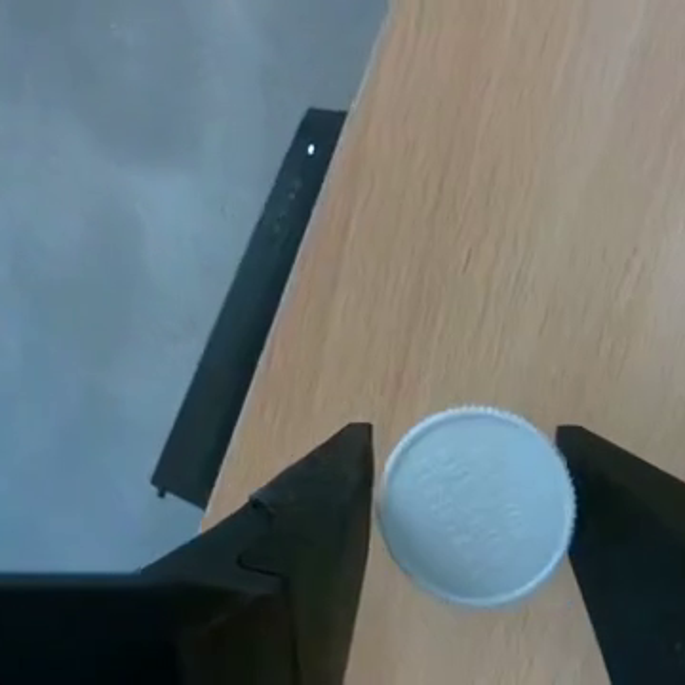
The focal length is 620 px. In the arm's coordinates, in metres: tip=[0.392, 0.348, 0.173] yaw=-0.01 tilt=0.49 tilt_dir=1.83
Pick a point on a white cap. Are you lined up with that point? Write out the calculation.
White cap: at (476, 503)
Where the gripper would land: (475, 454)
Gap right in the picture: about 0.002 m
Gap up in the picture: about -0.003 m
Picture right, in the arm's axes = (cos(yaw), sin(yaw)) = (cos(-0.01), sin(-0.01)) = (1.000, -0.010)
Picture up, in the arm's axes = (-sin(yaw), cos(yaw)) = (0.010, 1.000)
Move = gap right * picture right + gap up * picture up = 0.002 * (1.000, -0.010) + (-0.003) * (0.010, 1.000) = (0.002, -0.003) m
New position = tip + move = (0.392, 0.348) + (0.002, -0.003) = (0.394, 0.345) m
Length of the move = sqrt(0.002^2 + (-0.003)^2) = 0.004 m
Lined up (within 0.02 m)? 0.004 < 0.02, so yes
